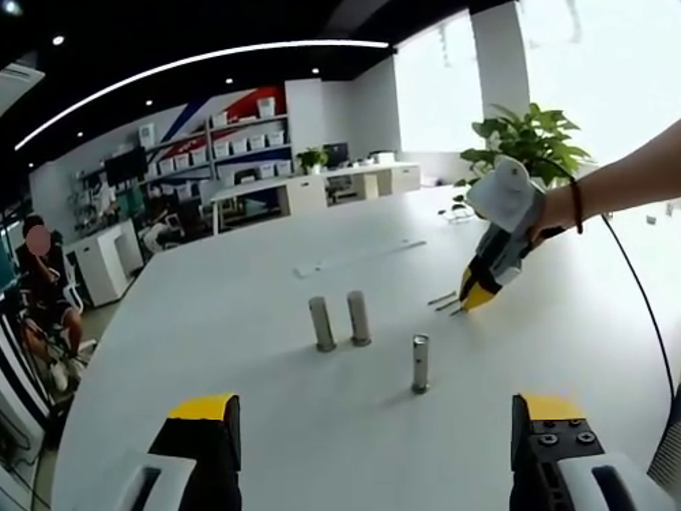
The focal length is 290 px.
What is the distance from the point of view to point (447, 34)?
9.117ft

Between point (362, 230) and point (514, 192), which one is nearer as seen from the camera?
point (514, 192)

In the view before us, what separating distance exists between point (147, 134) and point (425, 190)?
5186 millimetres

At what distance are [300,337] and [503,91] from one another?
9.964 feet

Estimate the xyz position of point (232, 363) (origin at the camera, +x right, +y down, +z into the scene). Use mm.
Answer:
(-139, 132, 326)

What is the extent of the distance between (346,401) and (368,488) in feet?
0.318

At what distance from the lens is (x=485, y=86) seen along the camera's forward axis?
2395 mm

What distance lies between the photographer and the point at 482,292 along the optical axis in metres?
0.332

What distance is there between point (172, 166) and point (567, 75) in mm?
5691

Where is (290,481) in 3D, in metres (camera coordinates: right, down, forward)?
(-0.045, 0.175, 0.173)

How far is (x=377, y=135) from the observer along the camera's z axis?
5000 mm

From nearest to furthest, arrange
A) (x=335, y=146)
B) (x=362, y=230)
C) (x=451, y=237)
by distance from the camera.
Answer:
(x=451, y=237), (x=362, y=230), (x=335, y=146)

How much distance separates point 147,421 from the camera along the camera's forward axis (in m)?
0.232

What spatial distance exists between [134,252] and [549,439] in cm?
398.9

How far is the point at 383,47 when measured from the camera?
12.095ft

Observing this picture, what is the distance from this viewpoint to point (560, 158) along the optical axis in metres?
0.611

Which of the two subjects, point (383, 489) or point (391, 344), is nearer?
point (383, 489)

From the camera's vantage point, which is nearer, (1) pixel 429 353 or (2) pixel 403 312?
(1) pixel 429 353

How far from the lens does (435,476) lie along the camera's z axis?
0.160 m

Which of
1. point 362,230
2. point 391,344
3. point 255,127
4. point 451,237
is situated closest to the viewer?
point 391,344

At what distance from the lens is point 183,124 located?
176.57 inches

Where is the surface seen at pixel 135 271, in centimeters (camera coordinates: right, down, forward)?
(-262.7, 16.0, 299.5)

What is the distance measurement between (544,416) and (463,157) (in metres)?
0.901
